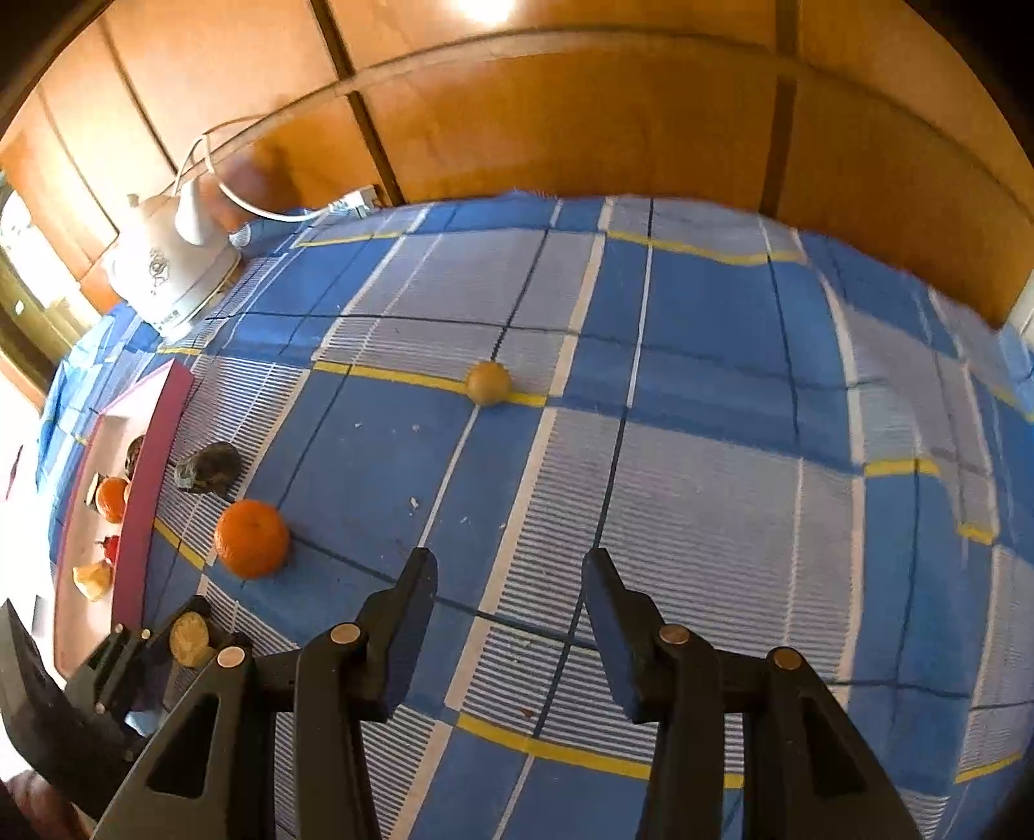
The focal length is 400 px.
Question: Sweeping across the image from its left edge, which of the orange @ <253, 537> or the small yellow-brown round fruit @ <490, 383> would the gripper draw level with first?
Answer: the orange

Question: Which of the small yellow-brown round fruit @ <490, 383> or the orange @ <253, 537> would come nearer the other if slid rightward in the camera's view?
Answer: the orange

